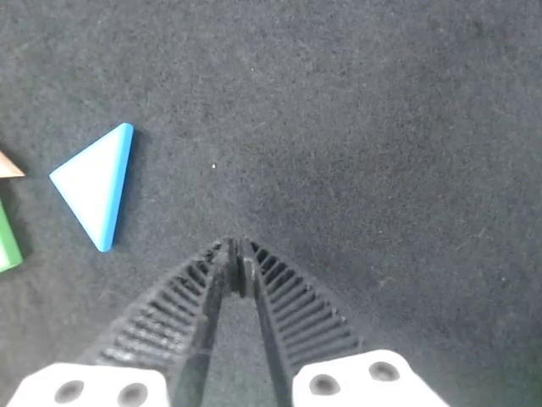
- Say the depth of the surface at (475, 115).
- 13.8 cm, roughly.
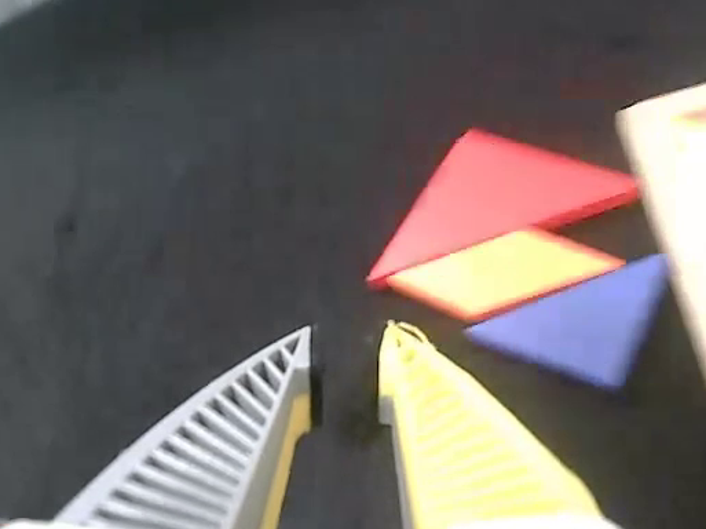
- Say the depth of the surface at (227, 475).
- 9.0 cm, roughly.
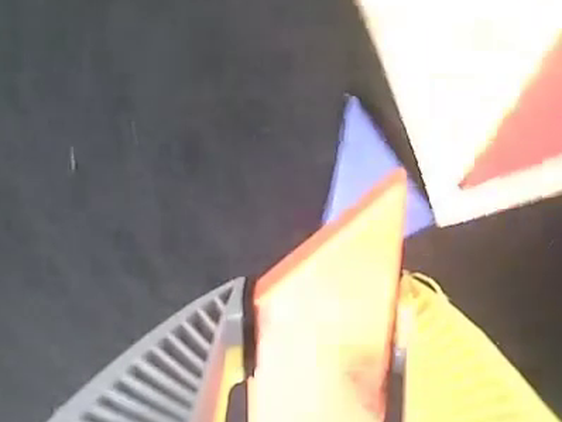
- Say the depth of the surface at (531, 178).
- 20.0 cm, roughly.
